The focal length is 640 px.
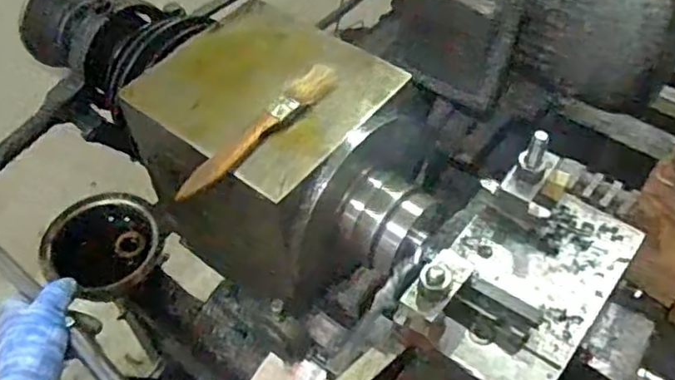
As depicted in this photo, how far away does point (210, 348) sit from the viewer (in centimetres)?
68.7

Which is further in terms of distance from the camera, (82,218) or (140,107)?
(82,218)

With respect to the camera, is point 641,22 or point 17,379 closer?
point 17,379

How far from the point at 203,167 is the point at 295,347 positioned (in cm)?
20.5

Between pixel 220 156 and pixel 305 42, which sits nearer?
pixel 220 156

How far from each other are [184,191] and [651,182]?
43.7 cm

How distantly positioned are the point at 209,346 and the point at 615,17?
0.53 m

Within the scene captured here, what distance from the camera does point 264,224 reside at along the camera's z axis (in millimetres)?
537

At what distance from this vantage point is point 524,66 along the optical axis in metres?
0.68

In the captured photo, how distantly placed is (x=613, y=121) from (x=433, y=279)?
1.772 feet

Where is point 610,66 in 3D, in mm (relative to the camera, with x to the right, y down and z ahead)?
(264, -121, 635)

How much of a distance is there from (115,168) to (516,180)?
0.45 metres

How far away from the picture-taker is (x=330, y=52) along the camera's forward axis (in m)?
0.51

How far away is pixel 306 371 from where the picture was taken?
0.63 m

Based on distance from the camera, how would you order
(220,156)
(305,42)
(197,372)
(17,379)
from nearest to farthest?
1. (220,156)
2. (17,379)
3. (305,42)
4. (197,372)

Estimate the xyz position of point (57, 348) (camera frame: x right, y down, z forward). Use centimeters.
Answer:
(-22.9, 12.9, 51.1)

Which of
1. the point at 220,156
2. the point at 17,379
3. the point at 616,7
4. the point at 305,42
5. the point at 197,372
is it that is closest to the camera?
the point at 220,156

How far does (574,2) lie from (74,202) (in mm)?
566

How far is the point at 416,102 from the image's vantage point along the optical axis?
75.2 centimetres

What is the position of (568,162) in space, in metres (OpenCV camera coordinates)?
(0.201, -0.025, 0.572)

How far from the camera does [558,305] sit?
0.48 metres

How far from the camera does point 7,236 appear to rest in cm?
63.8

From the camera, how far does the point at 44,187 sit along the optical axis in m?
0.65
